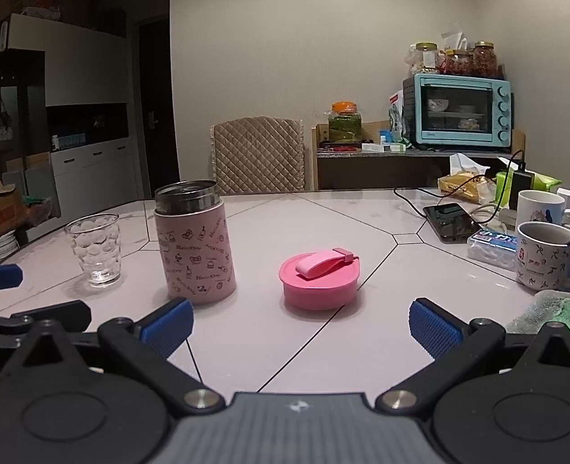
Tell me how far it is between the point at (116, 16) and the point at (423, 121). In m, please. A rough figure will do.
3.1

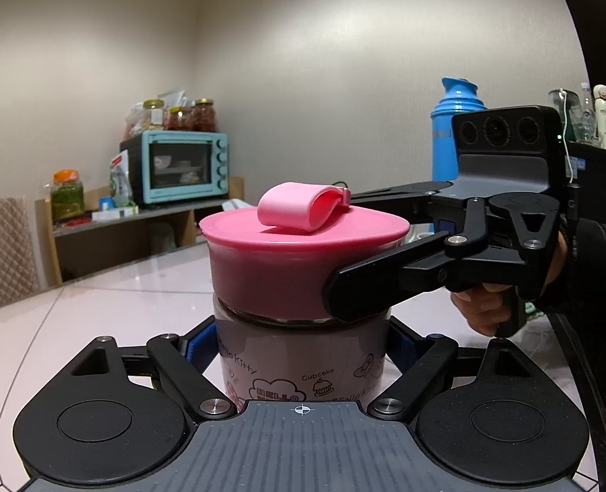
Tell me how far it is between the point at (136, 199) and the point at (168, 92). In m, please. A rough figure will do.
0.6

